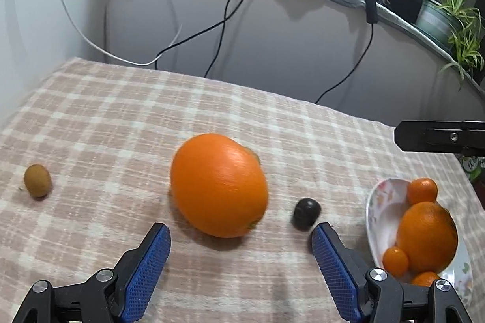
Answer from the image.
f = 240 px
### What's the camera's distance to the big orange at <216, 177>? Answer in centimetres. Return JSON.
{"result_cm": 14.4}

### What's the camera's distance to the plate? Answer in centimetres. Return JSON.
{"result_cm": 21.9}

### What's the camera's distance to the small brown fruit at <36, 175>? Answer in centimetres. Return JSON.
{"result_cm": 13.8}

